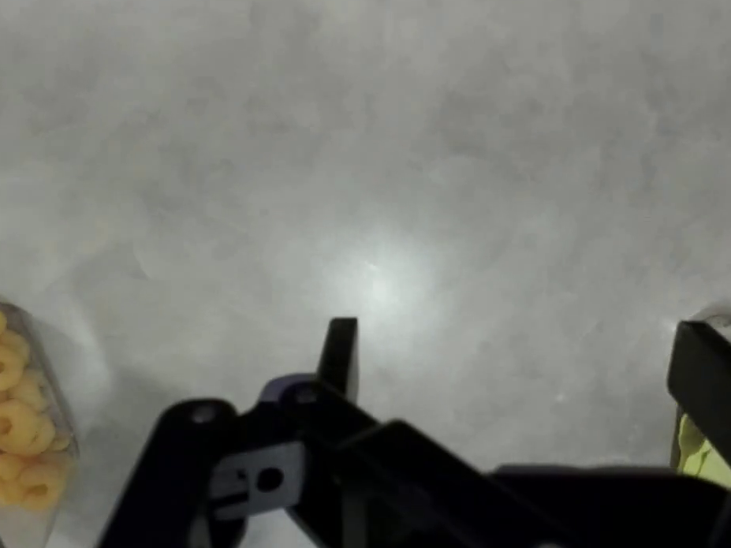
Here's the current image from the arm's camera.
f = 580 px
**Question:** Which is closer to the camera if you compare the point at (640, 430) and the point at (180, 117)?
**Answer:** That's the point at (180, 117).

**Question:** Can you tell how far the point at (719, 95) is from the camera in centimeters? A rough figure will do.
**Answer:** Roughly 48 cm.

**Question:** Taking 30 cm as the threshold, is the point at (489, 435) beyond it from the camera?
**Answer:** yes

**Question:** quick check: the point at (24, 331) or the point at (538, 395) closer to cam?
**Answer:** That's the point at (24, 331).

**Question:** Camera distance of the point at (639, 153) in centimeters? A rough figure will do.
**Answer:** It's roughly 48 cm from the lens.

